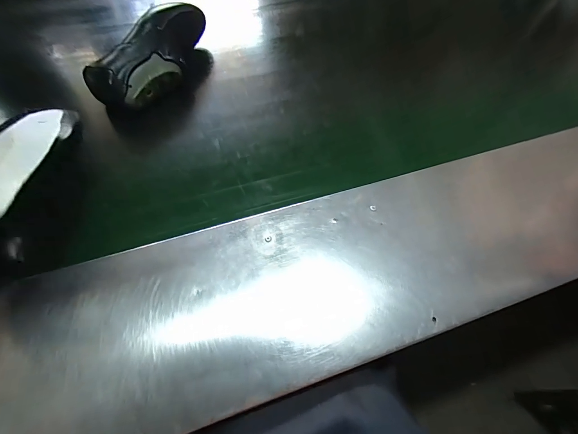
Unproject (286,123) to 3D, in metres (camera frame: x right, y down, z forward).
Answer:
(-0.003, -0.169, 0.568)

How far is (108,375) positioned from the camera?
342 mm

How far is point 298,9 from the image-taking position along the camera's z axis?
2.631 feet

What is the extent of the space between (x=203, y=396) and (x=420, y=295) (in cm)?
27.5

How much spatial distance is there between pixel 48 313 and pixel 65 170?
0.18 m

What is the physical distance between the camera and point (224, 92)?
0.61m

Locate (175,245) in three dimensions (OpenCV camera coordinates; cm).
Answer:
(-14.3, 3.5, 40.3)

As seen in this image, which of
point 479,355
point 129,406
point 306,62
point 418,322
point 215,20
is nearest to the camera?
point 129,406

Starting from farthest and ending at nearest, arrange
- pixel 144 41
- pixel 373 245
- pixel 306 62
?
pixel 306 62
pixel 144 41
pixel 373 245

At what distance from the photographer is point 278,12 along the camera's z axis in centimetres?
79.2

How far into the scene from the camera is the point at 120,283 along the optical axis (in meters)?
0.39

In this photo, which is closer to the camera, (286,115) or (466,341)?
(286,115)

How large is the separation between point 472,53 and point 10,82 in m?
1.94

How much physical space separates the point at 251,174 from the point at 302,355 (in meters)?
0.28

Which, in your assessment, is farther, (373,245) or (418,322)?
(373,245)

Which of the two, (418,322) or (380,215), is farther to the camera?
(380,215)

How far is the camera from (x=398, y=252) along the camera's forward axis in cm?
41.5

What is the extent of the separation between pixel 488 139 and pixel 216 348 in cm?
175.0

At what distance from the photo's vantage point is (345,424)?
0.33 metres

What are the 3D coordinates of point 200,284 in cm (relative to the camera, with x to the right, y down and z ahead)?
(-10.7, 8.2, 38.9)

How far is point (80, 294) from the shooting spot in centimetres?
37.8

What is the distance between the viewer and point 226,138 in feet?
1.78

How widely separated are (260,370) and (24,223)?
30.6 cm
